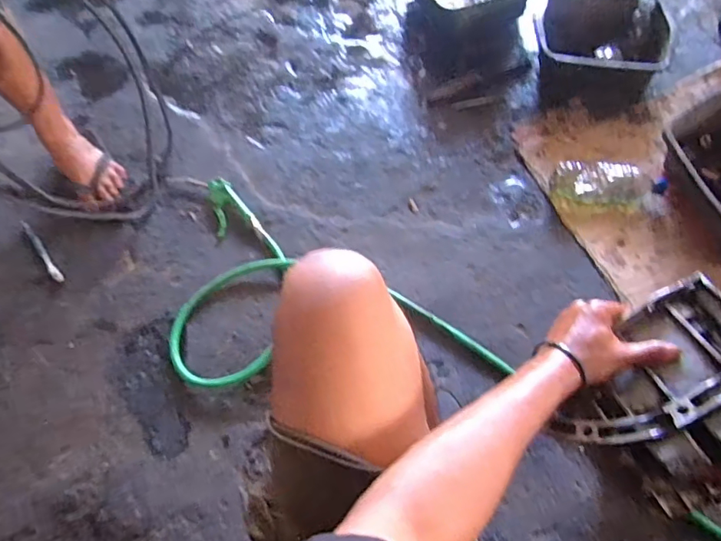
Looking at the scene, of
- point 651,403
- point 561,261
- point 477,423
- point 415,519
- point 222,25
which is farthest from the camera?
point 222,25

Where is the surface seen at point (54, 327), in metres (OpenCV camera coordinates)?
(-0.567, 0.107, 1.031)

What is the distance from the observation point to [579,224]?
97.4cm

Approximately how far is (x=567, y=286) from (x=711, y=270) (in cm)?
26.8

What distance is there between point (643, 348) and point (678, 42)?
36.82 inches

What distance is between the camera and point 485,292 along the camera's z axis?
3.176 feet

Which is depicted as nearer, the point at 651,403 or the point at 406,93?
the point at 651,403

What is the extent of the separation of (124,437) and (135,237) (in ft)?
1.309

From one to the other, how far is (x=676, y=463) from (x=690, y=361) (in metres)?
0.110

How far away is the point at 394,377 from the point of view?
0.464 m

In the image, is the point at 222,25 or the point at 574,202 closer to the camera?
the point at 574,202

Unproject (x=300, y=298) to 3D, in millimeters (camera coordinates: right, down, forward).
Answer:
(-50, 24, 457)

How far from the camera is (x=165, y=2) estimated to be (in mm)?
1455

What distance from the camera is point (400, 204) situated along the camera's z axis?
106.2 centimetres

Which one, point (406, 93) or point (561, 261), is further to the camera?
point (406, 93)

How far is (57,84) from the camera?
1.308m

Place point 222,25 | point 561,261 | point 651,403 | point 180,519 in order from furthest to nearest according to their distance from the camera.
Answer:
point 222,25 → point 561,261 → point 180,519 → point 651,403

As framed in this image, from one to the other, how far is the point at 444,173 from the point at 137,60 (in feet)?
2.207

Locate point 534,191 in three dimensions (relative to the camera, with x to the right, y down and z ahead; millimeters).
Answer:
(357, -161, 1019)

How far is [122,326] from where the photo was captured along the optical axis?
3.334 feet

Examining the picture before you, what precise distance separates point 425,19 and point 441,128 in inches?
12.44

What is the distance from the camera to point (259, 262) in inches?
40.46

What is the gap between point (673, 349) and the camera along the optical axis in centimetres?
49.8
